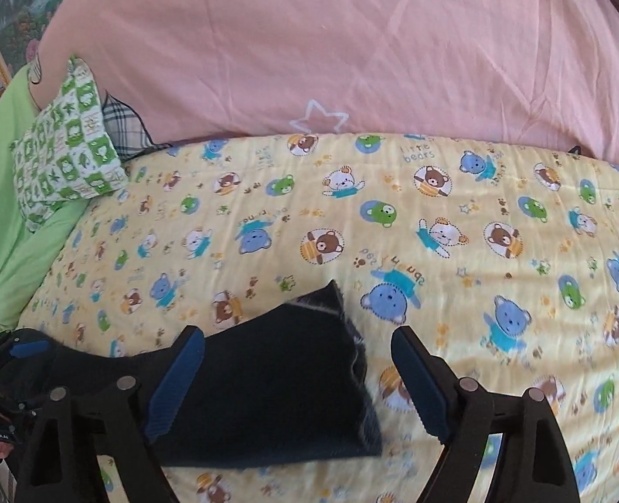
(1) between the dark navy pant leg at pixel (283,386) and the yellow bear-print quilt at pixel (453,238) which is further from camera
Reply in plain English.
Solution: The yellow bear-print quilt, I'd say.
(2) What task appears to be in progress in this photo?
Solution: A robot appears to be handling or arranging a dark piece of cloth on a bed.
(3) Pixel (473,387) is less than 0.04 m from camera, true?
Solution: nope
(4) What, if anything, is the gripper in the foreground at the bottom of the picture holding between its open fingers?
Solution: Nothing appears to be held.
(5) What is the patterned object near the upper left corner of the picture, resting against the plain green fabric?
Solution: It is a green and white patterned pillow.
